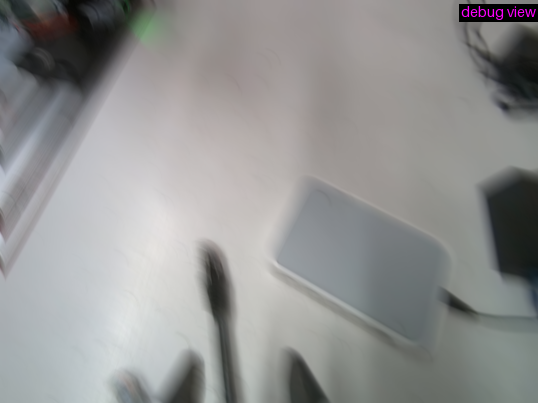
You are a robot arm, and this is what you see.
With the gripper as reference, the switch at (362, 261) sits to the right.
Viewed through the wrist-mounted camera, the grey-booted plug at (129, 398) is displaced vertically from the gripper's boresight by 5.8 cm down.
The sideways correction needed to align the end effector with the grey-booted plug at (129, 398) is 6.3 cm to the left.
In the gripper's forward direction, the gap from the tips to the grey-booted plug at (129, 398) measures 2.3 cm.
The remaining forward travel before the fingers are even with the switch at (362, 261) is 6.8 cm.
